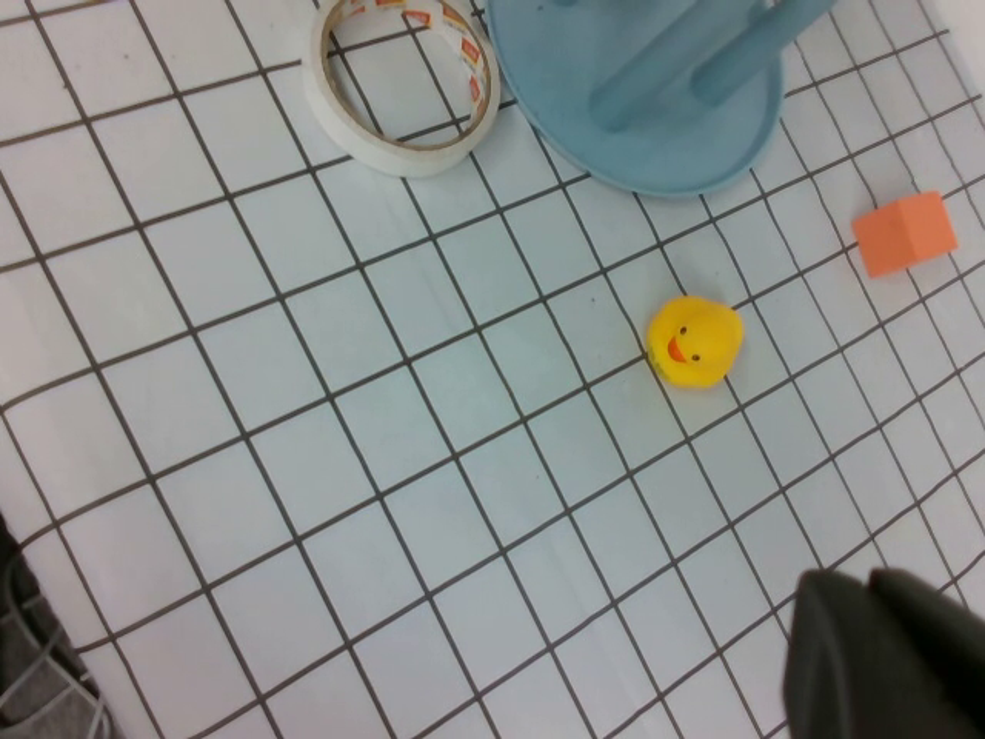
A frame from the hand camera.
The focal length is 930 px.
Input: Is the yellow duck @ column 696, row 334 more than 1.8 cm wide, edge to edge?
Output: Yes.
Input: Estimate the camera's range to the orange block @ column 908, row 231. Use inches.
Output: Around 20.7 in.
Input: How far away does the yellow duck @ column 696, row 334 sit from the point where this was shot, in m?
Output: Around 0.446 m.
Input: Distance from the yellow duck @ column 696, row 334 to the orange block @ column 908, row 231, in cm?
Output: Around 17.0 cm.
